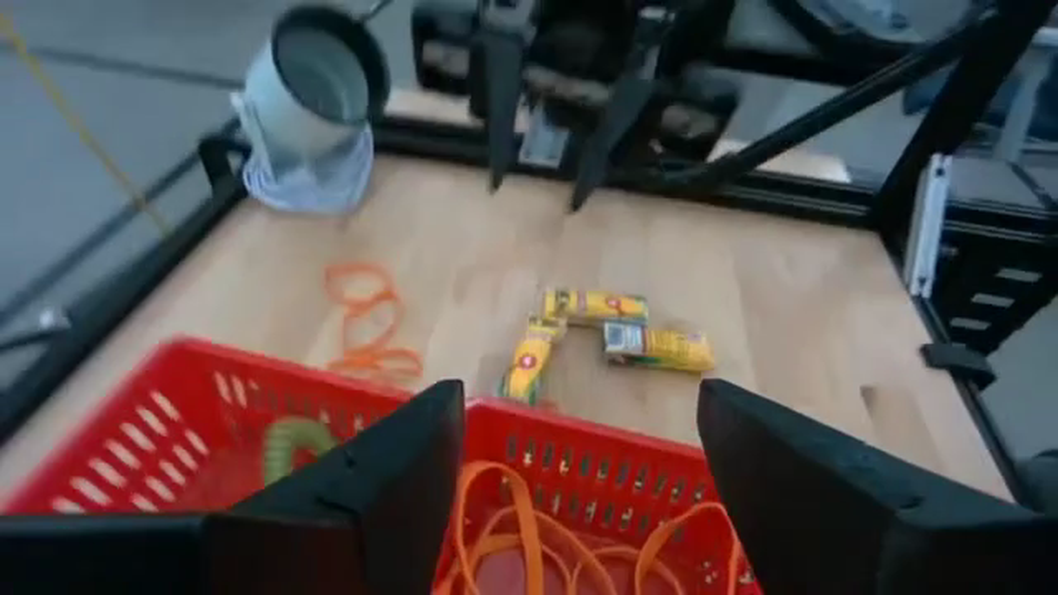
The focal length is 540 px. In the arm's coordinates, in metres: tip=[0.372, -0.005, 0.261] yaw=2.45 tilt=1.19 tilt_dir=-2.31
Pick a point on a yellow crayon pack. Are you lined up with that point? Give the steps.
Yellow crayon pack: pixel (579, 306)
Where the gripper would land if lowered straight down: below the picture
Offset right in the picture ≈ 0.053 m
Offset up in the picture ≈ 0.283 m
Picture right, in the arm's axes = (cos(yaw), sin(yaw)) = (cos(2.45), sin(2.45)) = (-0.770, 0.638)
Picture up, in the arm's axes = (-sin(yaw), cos(yaw)) = (-0.638, -0.770)
Move = offset right * picture right + offset up * picture up = 0.053 * (-0.770, 0.638) + 0.283 * (-0.638, -0.770) = (-0.221, -0.184) m
New position = tip + move = (0.372, -0.005) + (-0.221, -0.184) = (0.151, -0.189) m
Length of the move = sqrt((-0.221)^2 + (-0.184)^2) = 0.288 m
Lined up (within 0.02 m)? 0.288 >= 0.02, so no
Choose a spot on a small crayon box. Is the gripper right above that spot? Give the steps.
Small crayon box: pixel (637, 346)
Where the gripper would land if lowered straight down: below the picture
Offset right in the picture ≈ 0.099 m
Offset up in the picture ≈ 0.241 m
Picture right, in the arm's axes = (cos(yaw), sin(yaw)) = (cos(2.45), sin(2.45)) = (-0.770, 0.638)
Picture up, in the arm's axes = (-sin(yaw), cos(yaw)) = (-0.638, -0.770)
Move = offset right * picture right + offset up * picture up = 0.099 * (-0.770, 0.638) + 0.241 * (-0.638, -0.770) = (-0.230, -0.122) m
New position = tip + move = (0.372, -0.005) + (-0.230, -0.122) = (0.142, -0.127) m
Length of the move = sqrt((-0.230)^2 + (-0.122)^2) = 0.260 m
Lined up (within 0.02 m)? 0.260 >= 0.02, so no
